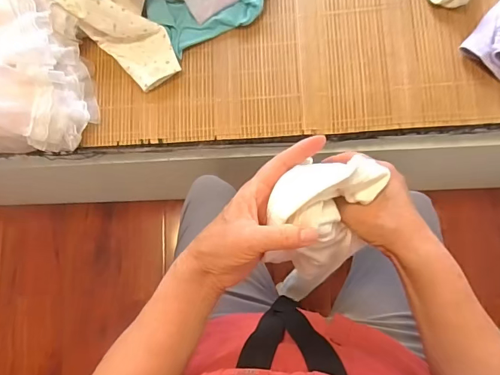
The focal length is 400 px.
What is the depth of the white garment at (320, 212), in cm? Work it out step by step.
Endpoints: (354, 153), (301, 300)
Real size ≈ 15.6 cm
Size in pixels = √((354 − 301)² + (300 − 153)²) = 156 px
Depth = focal length × real size ÷ size in pixels = 400 × 15.6 ÷ 156 = 40.0 cm
